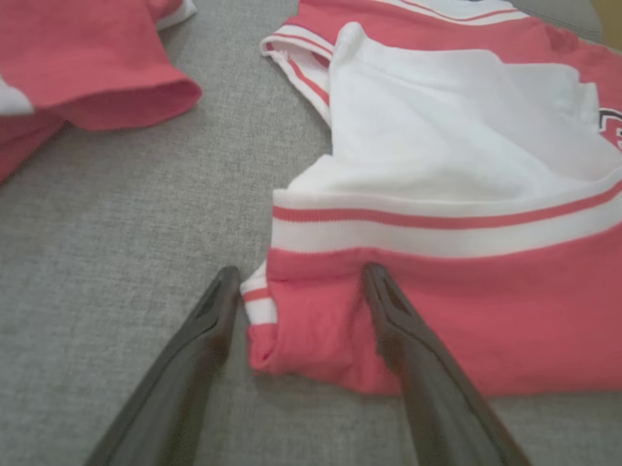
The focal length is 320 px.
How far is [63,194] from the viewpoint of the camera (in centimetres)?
9.8

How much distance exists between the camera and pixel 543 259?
104 mm

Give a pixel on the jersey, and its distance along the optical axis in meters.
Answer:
(469, 336), 0.096 meters

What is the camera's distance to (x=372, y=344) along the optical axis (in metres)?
0.091

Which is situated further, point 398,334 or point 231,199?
point 231,199

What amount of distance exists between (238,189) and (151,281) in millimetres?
42

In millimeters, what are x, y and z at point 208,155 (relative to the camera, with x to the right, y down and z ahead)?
(-38, -29, 116)

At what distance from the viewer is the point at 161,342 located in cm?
8.3

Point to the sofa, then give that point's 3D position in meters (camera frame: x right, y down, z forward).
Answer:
(48, 258), at (-0.077, 0.007, 0.088)

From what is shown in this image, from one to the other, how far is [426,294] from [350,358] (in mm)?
34

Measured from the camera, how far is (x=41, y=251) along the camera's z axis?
8.8cm

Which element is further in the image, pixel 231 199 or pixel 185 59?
pixel 185 59

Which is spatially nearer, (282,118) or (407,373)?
(407,373)

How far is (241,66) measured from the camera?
0.146 meters

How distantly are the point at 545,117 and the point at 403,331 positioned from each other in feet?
0.372

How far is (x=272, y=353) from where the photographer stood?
0.082 m

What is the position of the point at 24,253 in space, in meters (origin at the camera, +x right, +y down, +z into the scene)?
(-0.084, 0.006, 0.087)

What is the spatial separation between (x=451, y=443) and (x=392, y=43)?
7.21 inches

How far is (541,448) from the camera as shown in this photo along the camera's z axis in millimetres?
88
